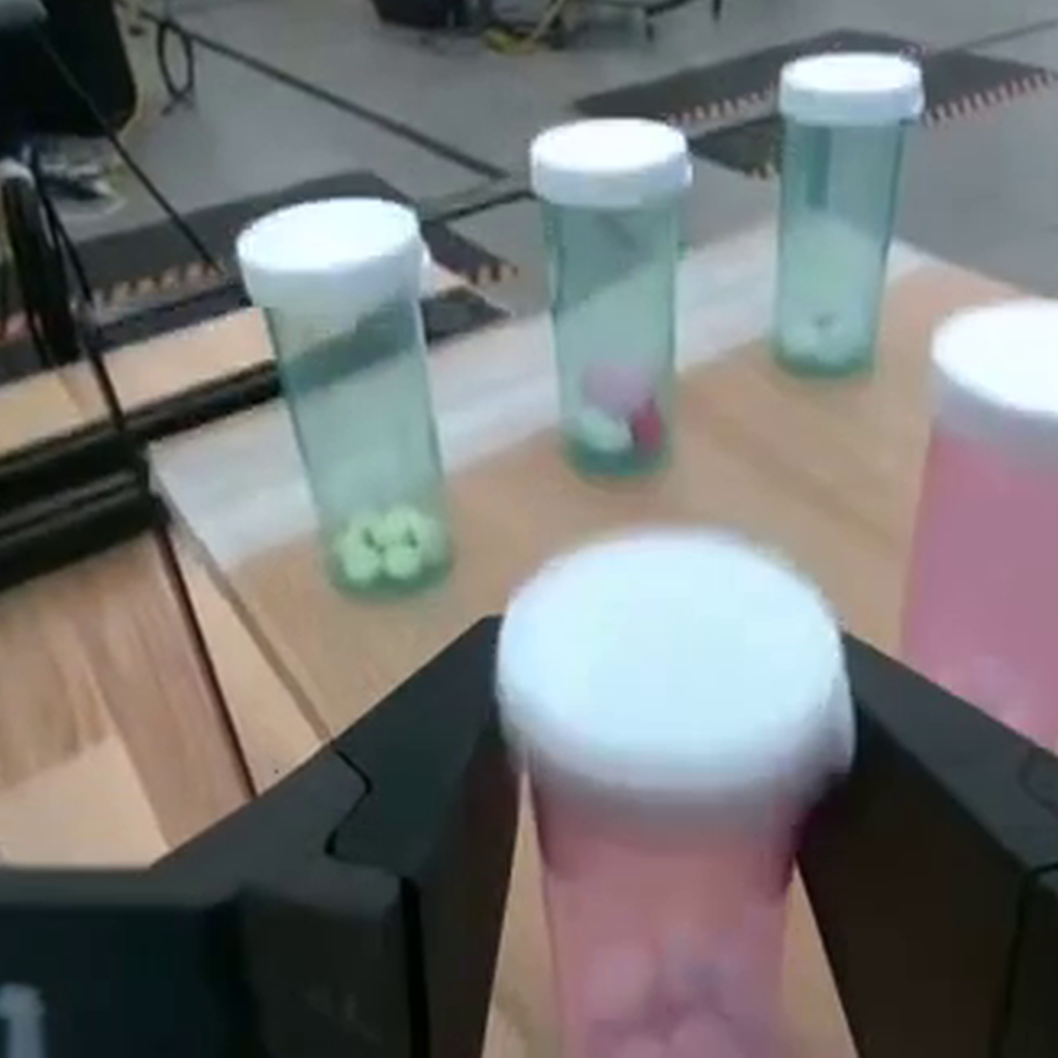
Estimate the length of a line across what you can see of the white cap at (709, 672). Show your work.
Physical size ≈ 2.8 cm
Endpoints: (499, 672), (842, 672)
Size in pixels = 842 - 499 = 343 px
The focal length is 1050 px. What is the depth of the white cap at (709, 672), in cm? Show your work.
Distance = focal length * physical size / size in pixels = 1050 * 2.8 / 343 = 8.6 cm
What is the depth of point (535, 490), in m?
0.20
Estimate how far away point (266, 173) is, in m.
3.21
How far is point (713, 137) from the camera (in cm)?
317.2
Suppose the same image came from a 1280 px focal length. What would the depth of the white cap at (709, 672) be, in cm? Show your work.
Distance = focal length * physical size / size in pixels = 1280 * 2.8 / 343 = 10.4 cm
